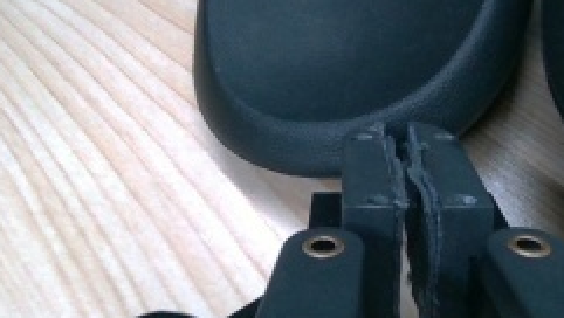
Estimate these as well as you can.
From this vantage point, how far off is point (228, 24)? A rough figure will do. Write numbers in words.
thirteen centimetres
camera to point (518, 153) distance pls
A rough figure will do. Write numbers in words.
twelve centimetres
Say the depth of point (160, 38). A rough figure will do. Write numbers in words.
eighteen centimetres
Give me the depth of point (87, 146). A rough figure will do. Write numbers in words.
sixteen centimetres
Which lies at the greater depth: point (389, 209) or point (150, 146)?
point (150, 146)
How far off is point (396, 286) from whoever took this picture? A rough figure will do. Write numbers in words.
eight centimetres
